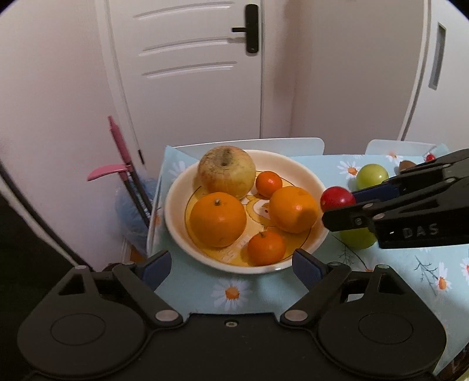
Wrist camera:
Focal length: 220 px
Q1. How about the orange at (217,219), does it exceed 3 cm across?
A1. Yes.

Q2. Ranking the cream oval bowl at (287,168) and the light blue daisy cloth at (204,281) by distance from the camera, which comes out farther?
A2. The cream oval bowl.

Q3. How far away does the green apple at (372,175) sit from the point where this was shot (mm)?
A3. 270 mm.

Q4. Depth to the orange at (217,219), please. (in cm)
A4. 21.3 cm.

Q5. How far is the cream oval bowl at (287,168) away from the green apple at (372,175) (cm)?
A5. 12.9 cm.

